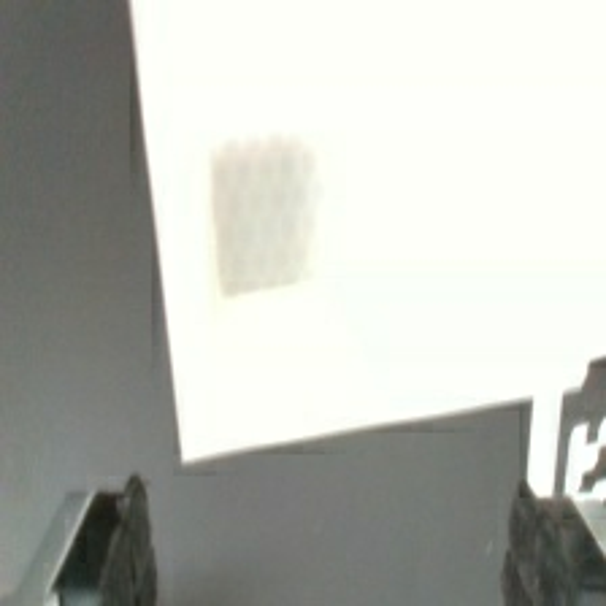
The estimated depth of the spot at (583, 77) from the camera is 14.0 centimeters.
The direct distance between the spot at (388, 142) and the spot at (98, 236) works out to 9.4 centimeters.
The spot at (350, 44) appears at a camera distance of 13.0 centimeters.
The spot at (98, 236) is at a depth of 13.7 centimeters.
